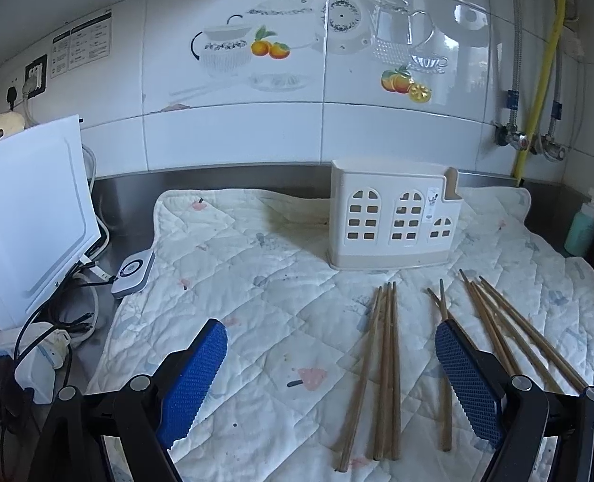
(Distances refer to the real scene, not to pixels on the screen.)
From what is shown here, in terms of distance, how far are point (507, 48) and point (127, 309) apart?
0.804 metres

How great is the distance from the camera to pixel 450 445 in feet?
0.542

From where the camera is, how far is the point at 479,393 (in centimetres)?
6.4

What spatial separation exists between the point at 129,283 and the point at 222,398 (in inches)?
8.77

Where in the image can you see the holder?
(395, 222)

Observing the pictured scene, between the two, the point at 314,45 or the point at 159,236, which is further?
the point at 159,236

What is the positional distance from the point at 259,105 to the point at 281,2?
0.631ft

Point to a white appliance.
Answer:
(22,227)

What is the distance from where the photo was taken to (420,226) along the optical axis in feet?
1.229

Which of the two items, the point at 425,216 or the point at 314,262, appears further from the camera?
the point at 314,262

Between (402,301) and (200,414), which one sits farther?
(402,301)

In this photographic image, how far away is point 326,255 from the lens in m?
0.435

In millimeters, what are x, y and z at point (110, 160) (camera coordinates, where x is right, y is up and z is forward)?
(-377, 157, 478)

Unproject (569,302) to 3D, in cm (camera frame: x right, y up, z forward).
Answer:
(41.2, -9.5, 28.9)

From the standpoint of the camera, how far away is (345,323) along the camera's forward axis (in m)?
0.307

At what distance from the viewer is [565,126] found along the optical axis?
17.68 inches

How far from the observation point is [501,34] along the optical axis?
368 mm

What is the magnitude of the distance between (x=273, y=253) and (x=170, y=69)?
0.373 m

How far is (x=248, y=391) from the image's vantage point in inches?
9.08
